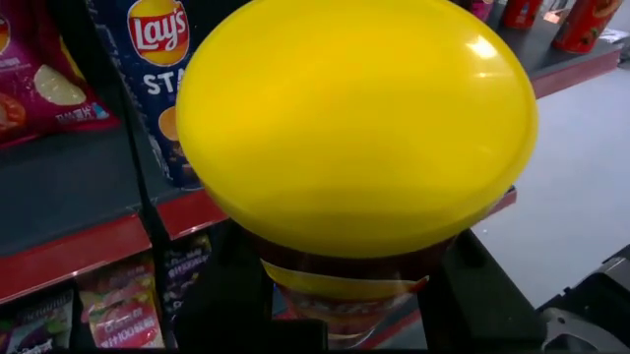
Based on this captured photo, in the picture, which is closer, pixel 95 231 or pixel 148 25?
pixel 148 25

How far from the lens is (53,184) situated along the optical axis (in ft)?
1.134

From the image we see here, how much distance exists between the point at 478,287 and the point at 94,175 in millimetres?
399

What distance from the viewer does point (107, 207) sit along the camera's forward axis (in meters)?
0.319

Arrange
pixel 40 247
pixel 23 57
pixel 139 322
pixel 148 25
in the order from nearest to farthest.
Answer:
pixel 148 25 → pixel 40 247 → pixel 23 57 → pixel 139 322

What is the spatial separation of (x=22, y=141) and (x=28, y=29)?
13.4cm

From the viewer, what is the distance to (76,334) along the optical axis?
2.021ft

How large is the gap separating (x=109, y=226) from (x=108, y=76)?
308 mm

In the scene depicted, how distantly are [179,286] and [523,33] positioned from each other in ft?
2.879

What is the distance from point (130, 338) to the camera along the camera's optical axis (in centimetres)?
59.2

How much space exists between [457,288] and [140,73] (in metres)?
0.264

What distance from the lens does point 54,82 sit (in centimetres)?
38.1

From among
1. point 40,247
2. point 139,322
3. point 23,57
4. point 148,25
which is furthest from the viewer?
point 139,322

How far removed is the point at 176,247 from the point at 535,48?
831 mm

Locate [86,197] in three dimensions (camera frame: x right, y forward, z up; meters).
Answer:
(-0.235, 0.330, -0.017)

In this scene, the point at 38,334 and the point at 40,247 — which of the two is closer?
the point at 40,247

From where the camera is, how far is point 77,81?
0.433 m

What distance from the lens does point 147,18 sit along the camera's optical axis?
0.225 meters

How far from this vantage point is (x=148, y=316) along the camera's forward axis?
615mm

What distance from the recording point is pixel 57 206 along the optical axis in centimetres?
32.2

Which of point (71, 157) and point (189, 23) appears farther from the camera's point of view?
point (71, 157)

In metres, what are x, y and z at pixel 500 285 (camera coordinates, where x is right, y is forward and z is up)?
(0.042, 0.073, -0.024)

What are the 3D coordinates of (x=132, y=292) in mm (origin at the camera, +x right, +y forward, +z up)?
(-363, 641, -223)
